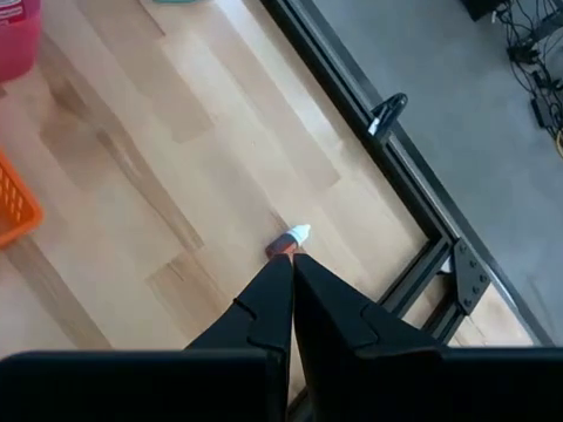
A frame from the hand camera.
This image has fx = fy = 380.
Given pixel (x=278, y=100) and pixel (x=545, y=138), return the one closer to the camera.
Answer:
pixel (x=278, y=100)
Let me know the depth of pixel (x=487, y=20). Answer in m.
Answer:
2.44 metres
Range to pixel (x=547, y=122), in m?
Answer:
2.35 metres
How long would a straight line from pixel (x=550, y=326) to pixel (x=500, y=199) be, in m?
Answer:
0.65 metres
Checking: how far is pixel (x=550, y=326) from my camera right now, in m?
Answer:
1.91 metres
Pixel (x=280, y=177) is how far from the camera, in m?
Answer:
0.37 metres
